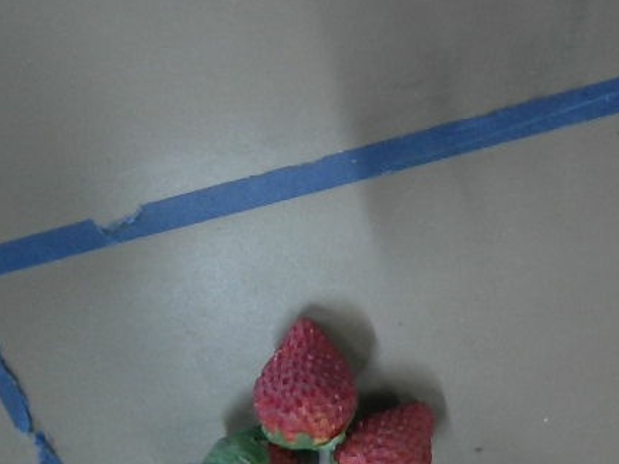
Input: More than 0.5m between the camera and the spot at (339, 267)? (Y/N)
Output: N.
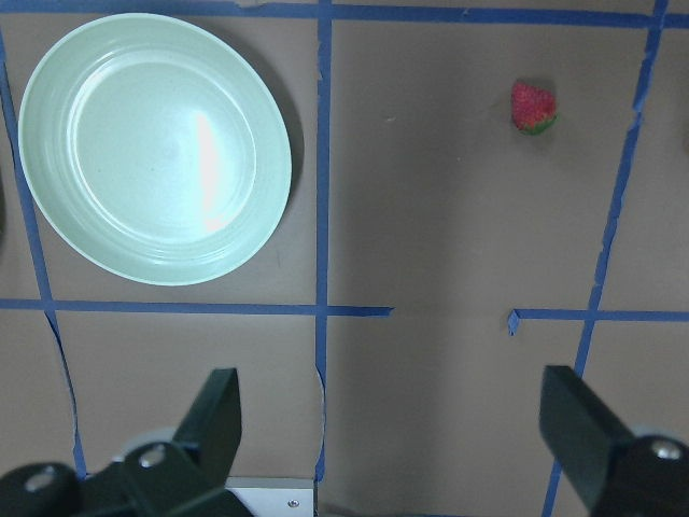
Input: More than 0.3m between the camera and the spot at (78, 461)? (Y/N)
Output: Y.
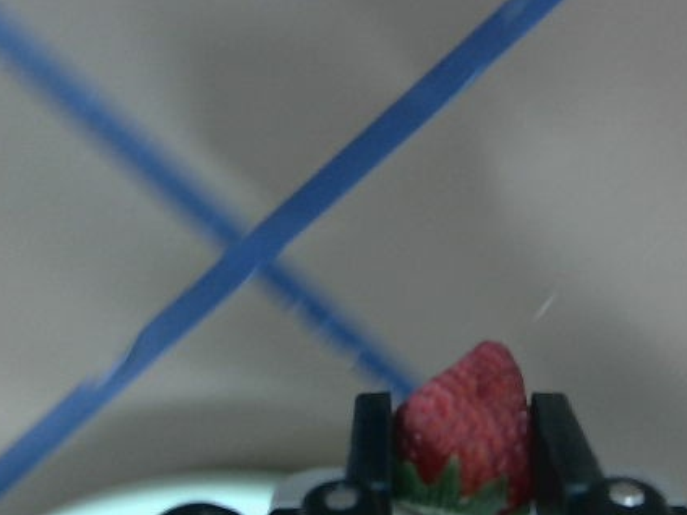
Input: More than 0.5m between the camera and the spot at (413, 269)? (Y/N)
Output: N.
